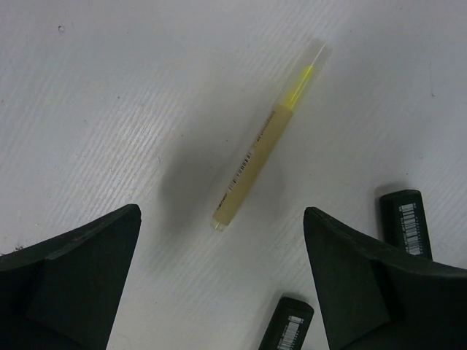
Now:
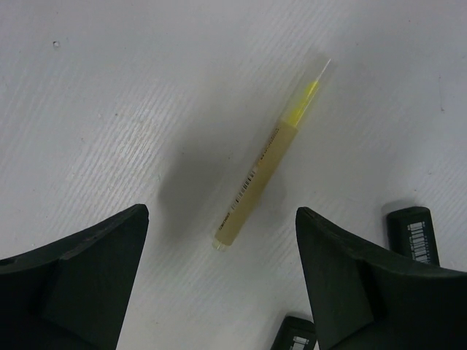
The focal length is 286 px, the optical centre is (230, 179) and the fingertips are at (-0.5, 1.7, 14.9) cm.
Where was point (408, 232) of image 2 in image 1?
[400, 214]
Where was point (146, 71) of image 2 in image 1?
[147, 56]
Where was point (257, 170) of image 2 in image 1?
[253, 151]
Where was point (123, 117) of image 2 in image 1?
[125, 100]
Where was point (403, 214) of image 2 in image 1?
[395, 195]
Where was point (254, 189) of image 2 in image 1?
[251, 170]
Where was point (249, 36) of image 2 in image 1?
[246, 22]
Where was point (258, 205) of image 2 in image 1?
[255, 185]
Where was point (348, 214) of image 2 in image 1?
[342, 196]
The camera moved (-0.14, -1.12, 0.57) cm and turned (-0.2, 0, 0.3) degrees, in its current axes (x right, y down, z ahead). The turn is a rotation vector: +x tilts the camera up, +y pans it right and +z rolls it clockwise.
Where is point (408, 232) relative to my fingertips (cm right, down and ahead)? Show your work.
Match in image 1: (400, 214)
Lens distortion: small
With the camera's turn undone = (400, 214) rotated by (0.2, 0, -0.3) degrees = (400, 212)
Disparity in y = 212 - 232 = -20 px
Pixels from centre = 212 - 179 = 33 px
Depth = (focal length × move down - pixels from centre × move ahead) / disparity = (286 × (-1.12) - 33 × 0.57) / (-20) = (-320.32 - 18.81) / (-20) = -339.13 / (-20) = 17.0 cm
Right of the camera ≈ 10.8 cm
Down from the camera ≈ 3.2 cm
From the fingertips = (right, down, depth) - fingertips = (10.8, 3.2, 17.0) - (-0.5, 1.7, 14.9) = (11.3, 1.5, 2.1) cm
Would closing now pinch that exact spot? no
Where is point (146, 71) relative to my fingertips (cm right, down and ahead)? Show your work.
Match in image 1: (147, 56)
Lens distortion: small
With the camera's turn undone = (147, 56) rotated by (0.2, 0, -0.3) degrees = (146, 55)
Disparity in y = 55 - 71 = -16 px
Pixels from centre = 55 - 179 = -124 px
Depth = (focal length × move down - pixels from centre × move ahead) / disparity = (286 × (-1.12) - (-124) × 0.57) / (-16) = (-320.32 - (-70.68)) / (-16) = -249.64 / (-16) = 15.6 cm
Right of the camera = (x - centre x) × depth / focal length = (146 - 230) × 15.6 / 286 = -4.6 cm
Down from the camera = (y - centre y) × depth / focal length = (71 - 179) × 15.6 / 286 = -5.9 cm
From the fingertips = (right, down, depth) - fingertips = (-4.6, -5.9, 15.6) - (-0.5, 1.7, 14.9) = (-4.1, -7.6, 0.7) cm
Would closing now pinch that exact spot? no
